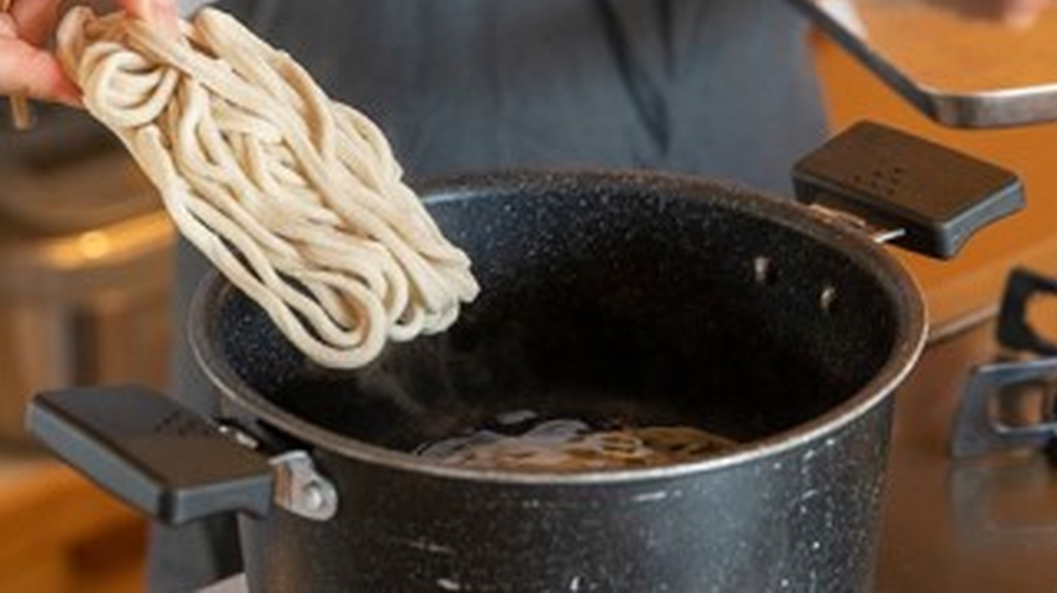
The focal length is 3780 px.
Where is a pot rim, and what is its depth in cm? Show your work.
Position in the image: (608, 475)
Edge pixels: (210, 376), (919, 296)
Apparent span = √((919 - 210)² + (376 - 296)²) = 713 px
True span ≈ 23.5 cm
Distance from the camera = focal length · true span / apparent span = 3780 · 23.5 / 713 = 124.6 cm
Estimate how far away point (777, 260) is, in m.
1.308
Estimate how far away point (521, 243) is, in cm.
134.4
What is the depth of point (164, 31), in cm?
128.0
